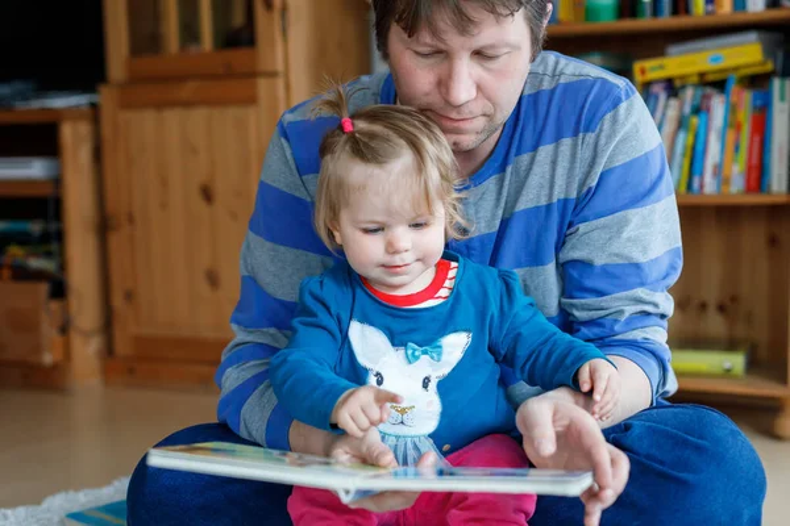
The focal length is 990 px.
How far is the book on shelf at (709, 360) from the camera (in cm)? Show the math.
Edges: (671, 361), (747, 363)
True size ≈ 17.7 cm
Apparent size = √((747 − 671)² + (363 − 361)²) = 76 px
Depth = focal length × true size ÷ apparent size = 990 × 17.7 ÷ 76 = 230.6 cm
